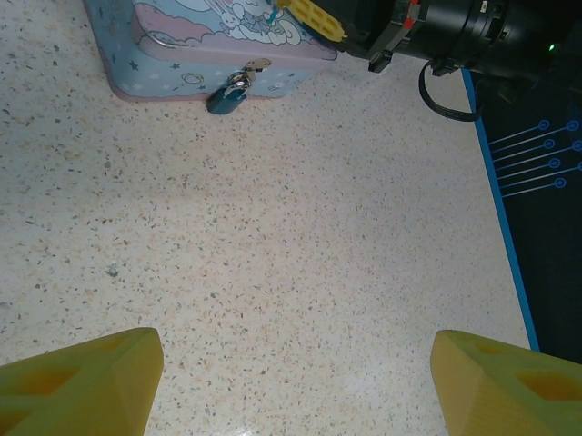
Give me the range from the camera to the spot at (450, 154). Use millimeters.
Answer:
~573 millimeters
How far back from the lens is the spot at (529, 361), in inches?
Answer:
~2.8 inches
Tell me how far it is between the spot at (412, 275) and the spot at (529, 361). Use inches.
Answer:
~14.8 inches
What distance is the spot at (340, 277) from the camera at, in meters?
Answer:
~0.355 meters
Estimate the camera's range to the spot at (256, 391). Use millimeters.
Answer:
~271 millimeters
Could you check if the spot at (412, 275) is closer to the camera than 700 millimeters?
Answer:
Yep
